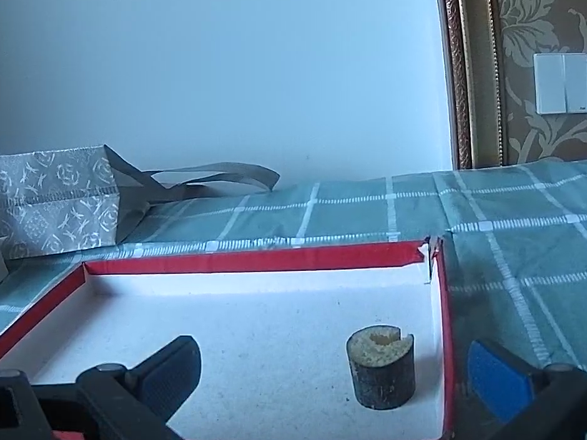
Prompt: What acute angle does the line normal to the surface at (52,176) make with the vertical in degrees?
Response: 86

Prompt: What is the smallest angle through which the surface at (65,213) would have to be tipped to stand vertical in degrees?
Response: 32

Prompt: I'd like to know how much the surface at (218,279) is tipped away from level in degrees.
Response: 64

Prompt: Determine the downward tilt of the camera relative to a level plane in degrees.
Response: 22

